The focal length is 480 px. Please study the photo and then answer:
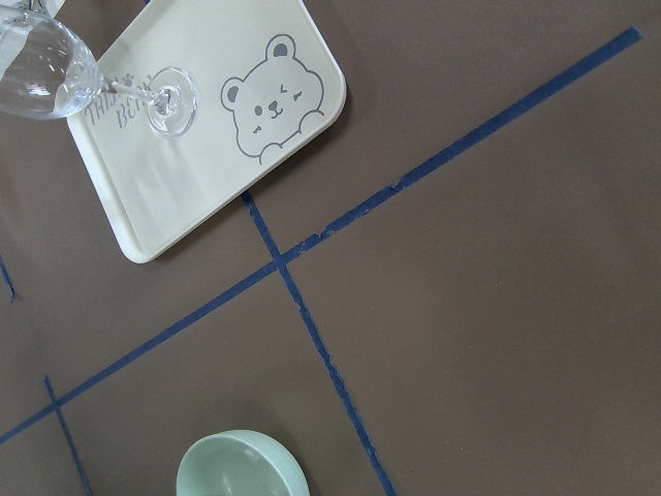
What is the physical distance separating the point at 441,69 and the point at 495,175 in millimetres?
92

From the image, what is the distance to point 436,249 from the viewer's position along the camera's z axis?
379 millimetres

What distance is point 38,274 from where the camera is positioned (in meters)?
0.62

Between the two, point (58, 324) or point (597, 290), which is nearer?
point (597, 290)

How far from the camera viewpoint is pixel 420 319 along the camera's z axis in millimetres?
388

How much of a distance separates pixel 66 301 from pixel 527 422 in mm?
535

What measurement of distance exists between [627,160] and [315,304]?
264 millimetres

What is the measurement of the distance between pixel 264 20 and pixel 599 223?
0.33 metres

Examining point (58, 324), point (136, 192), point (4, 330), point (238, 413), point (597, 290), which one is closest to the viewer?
point (597, 290)

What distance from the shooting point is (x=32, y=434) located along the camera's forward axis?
0.65 m

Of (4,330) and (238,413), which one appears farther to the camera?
(4,330)

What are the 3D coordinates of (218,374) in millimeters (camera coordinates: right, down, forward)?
(-116, 131, 490)

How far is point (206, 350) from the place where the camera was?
1.624 feet

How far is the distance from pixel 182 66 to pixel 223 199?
14.5cm

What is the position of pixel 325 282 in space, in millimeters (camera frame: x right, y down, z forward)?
(-5, 32, 426)

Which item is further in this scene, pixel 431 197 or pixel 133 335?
pixel 133 335

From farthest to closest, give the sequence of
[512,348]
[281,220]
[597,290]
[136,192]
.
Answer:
[136,192] → [281,220] → [512,348] → [597,290]

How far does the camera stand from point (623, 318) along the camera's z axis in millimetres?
324

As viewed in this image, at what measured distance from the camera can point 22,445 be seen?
0.66 m

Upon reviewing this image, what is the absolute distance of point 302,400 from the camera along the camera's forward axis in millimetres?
445

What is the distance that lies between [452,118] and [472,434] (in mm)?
247

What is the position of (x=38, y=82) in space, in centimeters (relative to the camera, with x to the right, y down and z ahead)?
(-22.8, -12.8, 36.9)

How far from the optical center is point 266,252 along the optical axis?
453 mm
